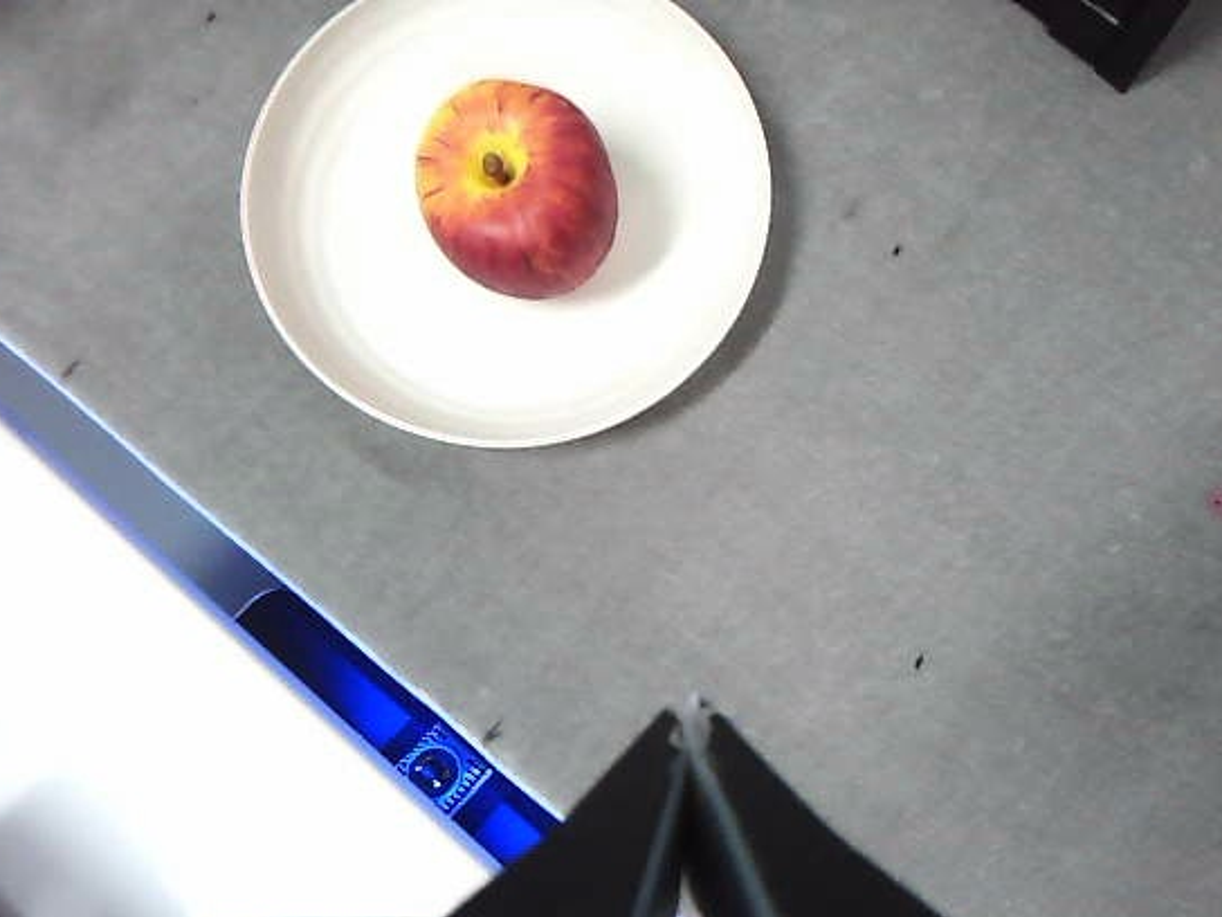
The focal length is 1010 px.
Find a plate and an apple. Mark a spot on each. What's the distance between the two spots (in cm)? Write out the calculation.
Plate: pixel (659, 295), depth ≈ 39.9 cm
Apple: pixel (520, 183), depth ≈ 34.5 cm
Gap in the image plane ≈ 5.1 cm
Depth gap = 39.9 − 34.5 = 5.4 cm
Straight-line distance = √(gap in the image plane² + depth gap²) = √(5.1² + 5.4²) = 7.4 cm
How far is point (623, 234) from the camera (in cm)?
40.6
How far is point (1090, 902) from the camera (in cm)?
36.9
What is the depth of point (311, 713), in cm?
37.4
